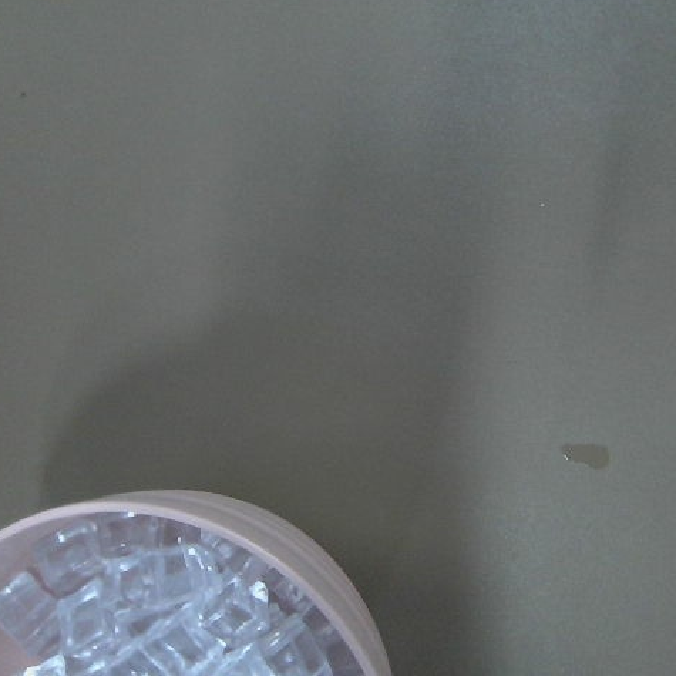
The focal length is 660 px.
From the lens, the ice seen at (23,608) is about 285 mm away.
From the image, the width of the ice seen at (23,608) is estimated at 34 mm.
